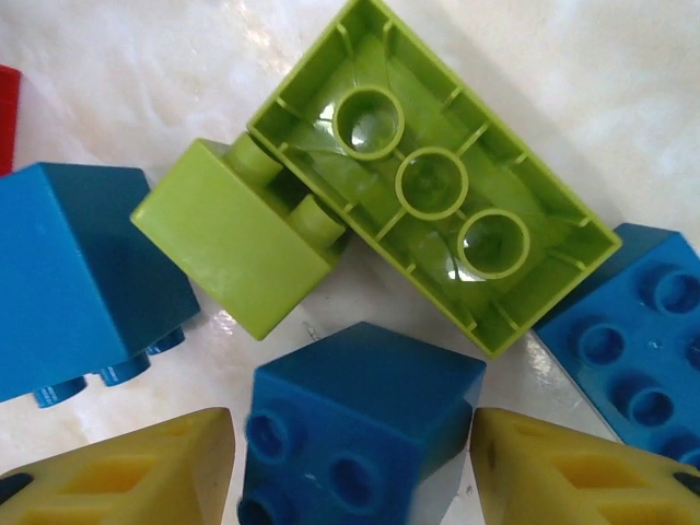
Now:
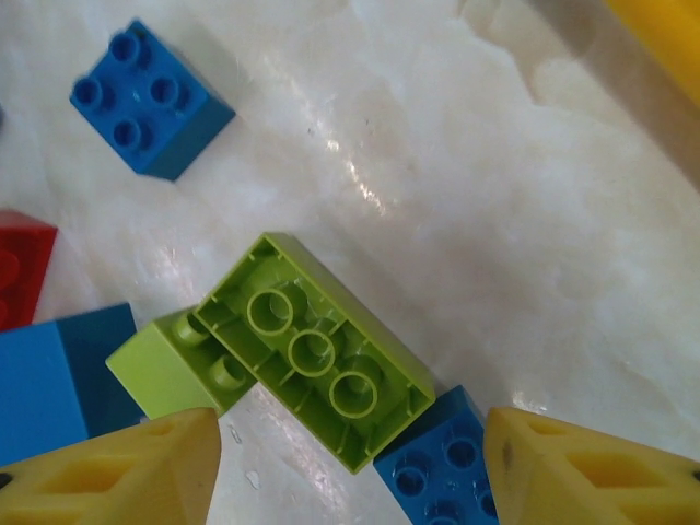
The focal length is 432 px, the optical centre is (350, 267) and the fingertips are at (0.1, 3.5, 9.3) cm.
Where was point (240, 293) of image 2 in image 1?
[319, 98]
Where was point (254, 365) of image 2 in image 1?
[345, 206]
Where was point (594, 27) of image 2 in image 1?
out of view
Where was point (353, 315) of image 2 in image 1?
[500, 120]
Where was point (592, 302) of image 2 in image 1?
out of view
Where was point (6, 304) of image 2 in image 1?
out of view
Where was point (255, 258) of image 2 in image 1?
[346, 32]
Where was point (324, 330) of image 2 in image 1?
[451, 148]
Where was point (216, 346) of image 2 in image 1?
[292, 183]
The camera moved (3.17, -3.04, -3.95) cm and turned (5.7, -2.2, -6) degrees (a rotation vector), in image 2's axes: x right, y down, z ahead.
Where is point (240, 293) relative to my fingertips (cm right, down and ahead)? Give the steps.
Match in image 1: (319, 98)
Lens distortion: small
Without the rotation = (319, 98) rotated by (-5.7, 2.2, 6) degrees = (351, 145)
Parallax in y = 145 - 293 = -148 px
Pixels from centre = 145 - 267 = -122 px
Depth = (focal length * move down - pixels from centre * move ahead) / parallax = (432 * (-3.04) - (-122) * (-3.95)) / (-148) = (-1313.28 - 481.9) / (-148) = -1795.18 / (-148) = 12.1 cm
Right of the camera = (x - centre x) * depth / focal length = (240 - 350) * 12.1 / 432 = -3.1 cm
Down from the camera = (y - centre y) * depth / focal length = (293 - 267) * 12.1 / 432 = 0.7 cm
From the fingertips = (right, down, depth) - fingertips = (-3.1, 0.7, 12.1) - (0.1, 3.5, 9.3) = (-3.2, -2.8, 2.8) cm
Between the fingers? no
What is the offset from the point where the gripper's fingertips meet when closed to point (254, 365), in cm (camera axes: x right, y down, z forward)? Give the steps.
Match in image 1: (345, 206)
Lens distortion: small
Without the rotation = (345, 206) rotated by (-5.7, 2.2, 6) degrees = (366, 250)
Parallax in y = 250 - 365 = -115 px
Pixels from centre = 250 - 267 = -17 px
Depth = (focal length * move down - pixels from centre * move ahead) / parallax = (432 * (-3.04) - (-17) * (-3.95)) / (-115) = (-1313.28 - 67.15) / (-115) = -1380.43 / (-115) = 12.0 cm
Right of the camera = (x - centre x) * depth / focal length = (254 - 350) * 12.0 / 432 = -2.7 cm
Down from the camera = (y - centre y) * depth / focal length = (365 - 267) * 12.0 / 432 = 2.7 cm
From the fingertips = (right, down, depth) - fingertips = (-2.7, 2.7, 12.0) - (0.1, 3.5, 9.3) = (-2.8, -0.8, 2.7) cm
Between the fingers? no
